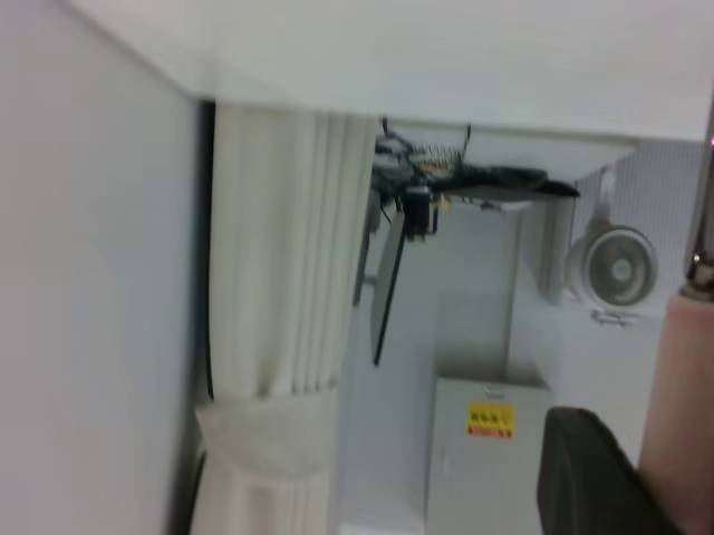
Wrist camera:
- What's the length of the vector from the pink handle located at (683, 402) to pixel (261, 334)? [cm] Digits only.
= 68.1
- Work out how far the pink handle located at (683, 402) is from the camera's viewpoint. [cm] Digits only.
= 10.9
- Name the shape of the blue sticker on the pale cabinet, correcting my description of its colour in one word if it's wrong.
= Yellow
- How far back from the lens is pixel (329, 211)? [cm] Digits only.
= 79.3
- Work out how far pixel (183, 125) is from pixel (409, 404). [cm] Digits only.
= 267.4
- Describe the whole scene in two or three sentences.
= The view looks tilted, showing a pale room with a cream curtain gathered by a tie and large plain light surfaces at the left and top. Beyond the curtain are dark equipment with cables, a thin dark panel, a round grey fixture on the wall and a pale cabinet with a warning-style label. A blurry pink cylindrical object and a dark object are close to the camera at the right edge.
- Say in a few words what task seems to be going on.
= Unclear; no obvious task is visible
